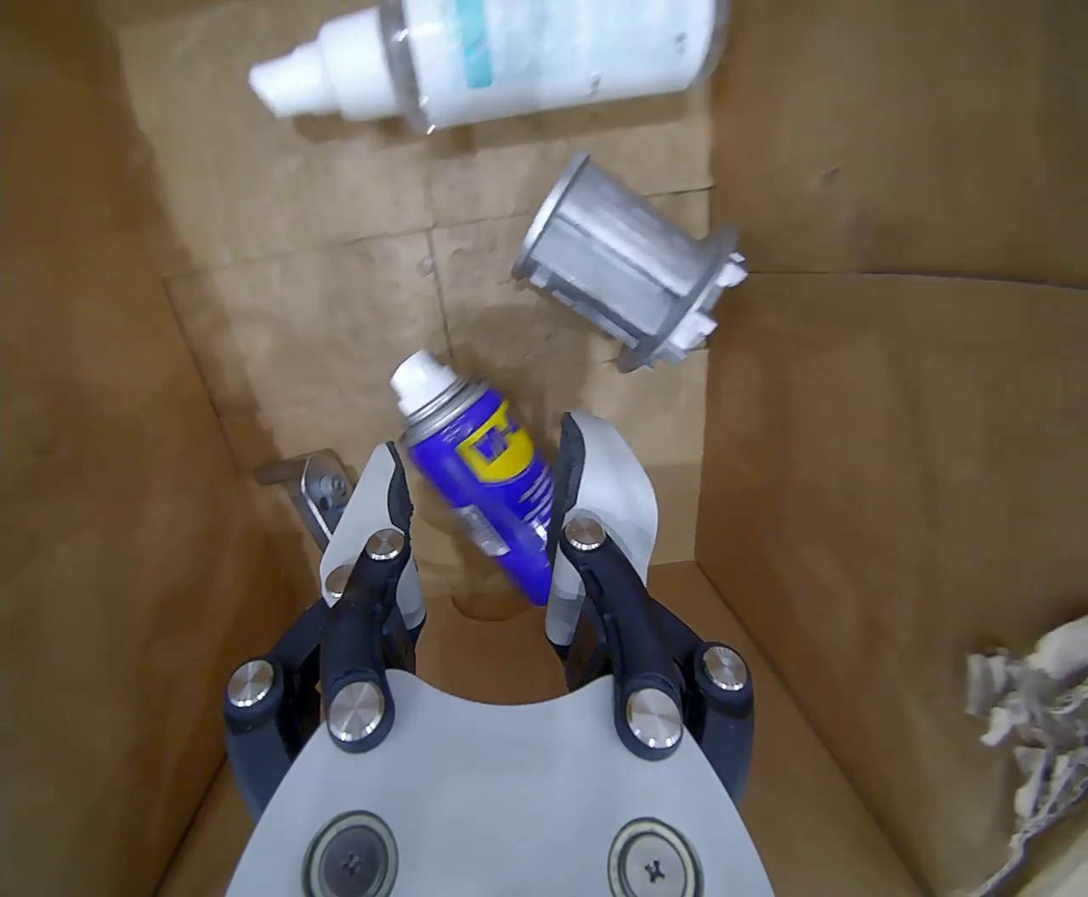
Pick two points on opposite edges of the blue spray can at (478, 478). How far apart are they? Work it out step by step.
Physical span ≈ 3.8 cm
Edges: (449, 502), (531, 439)
Span in the image = sqrt((531 - 449)^2 + (502 - 439)^2) = 103 px
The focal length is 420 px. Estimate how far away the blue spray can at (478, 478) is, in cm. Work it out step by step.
Depth = focal length * physical span / span in the image = 420 * 3.8 / 103 = 15.5 cm
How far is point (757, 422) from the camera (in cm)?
14.9
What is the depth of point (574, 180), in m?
0.121
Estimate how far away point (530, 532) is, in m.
0.153
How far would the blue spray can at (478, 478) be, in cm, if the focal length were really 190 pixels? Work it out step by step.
Depth = focal length * physical span / span in the image = 190 * 3.8 / 103 = 7.0 cm
